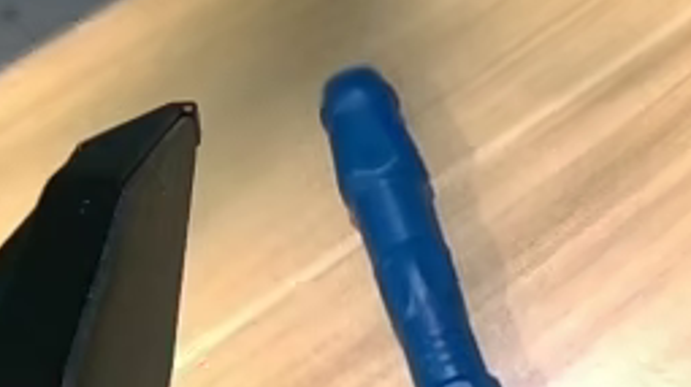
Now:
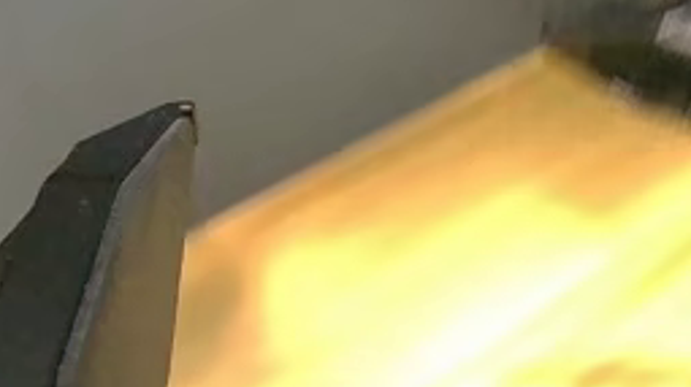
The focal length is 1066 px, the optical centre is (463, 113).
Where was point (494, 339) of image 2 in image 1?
out of view
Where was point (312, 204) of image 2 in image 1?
out of view
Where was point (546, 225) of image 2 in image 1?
out of view
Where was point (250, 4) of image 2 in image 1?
out of view
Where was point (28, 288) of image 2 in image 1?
on the gripper
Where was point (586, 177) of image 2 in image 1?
out of view
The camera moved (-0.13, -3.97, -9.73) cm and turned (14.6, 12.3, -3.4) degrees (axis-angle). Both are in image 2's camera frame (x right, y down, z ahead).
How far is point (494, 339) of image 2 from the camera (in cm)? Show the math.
Match in image 1: out of view, so can't triangulate
Depth: about 38.0 cm
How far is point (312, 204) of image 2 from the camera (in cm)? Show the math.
Match in image 1: out of view, so can't triangulate
Depth: about 40.7 cm
